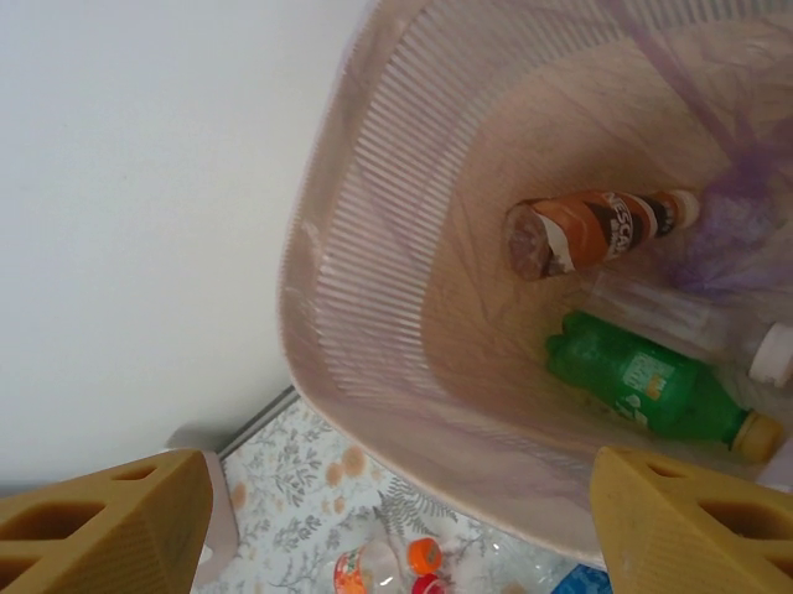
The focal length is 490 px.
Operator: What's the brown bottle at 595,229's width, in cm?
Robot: Around 4.9 cm across.
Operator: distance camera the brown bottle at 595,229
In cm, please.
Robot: Roughly 33.5 cm from the viewpoint.
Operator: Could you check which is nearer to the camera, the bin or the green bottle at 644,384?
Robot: The nearer one is the bin.
